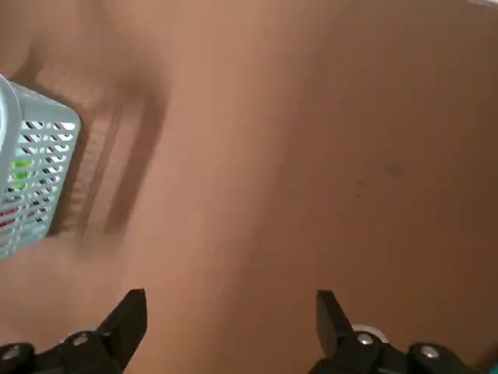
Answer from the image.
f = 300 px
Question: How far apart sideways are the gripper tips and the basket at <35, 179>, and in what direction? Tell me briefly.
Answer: Maybe 12.6 inches to the left.

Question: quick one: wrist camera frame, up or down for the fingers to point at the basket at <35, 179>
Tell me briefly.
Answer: Needs to go up.

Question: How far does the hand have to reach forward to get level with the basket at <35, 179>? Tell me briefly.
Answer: Estimated 12.1 inches.

